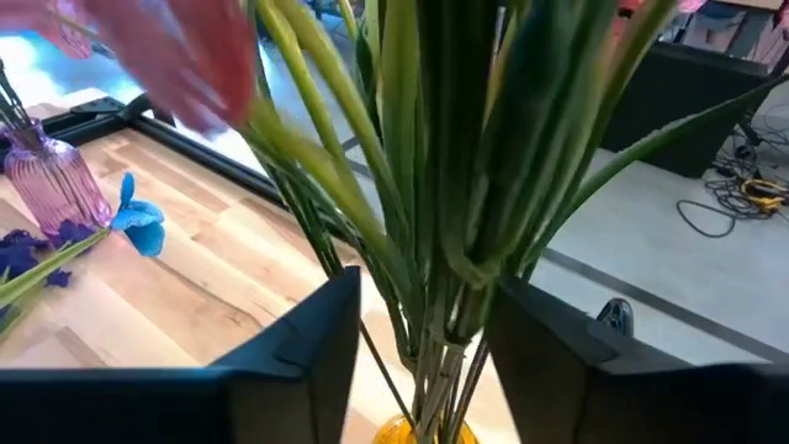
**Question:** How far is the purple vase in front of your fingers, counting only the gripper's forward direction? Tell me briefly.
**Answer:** Approx. 268 millimetres.

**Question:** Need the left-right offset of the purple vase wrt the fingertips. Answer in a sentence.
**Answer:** My estimate is 337 millimetres to the left.

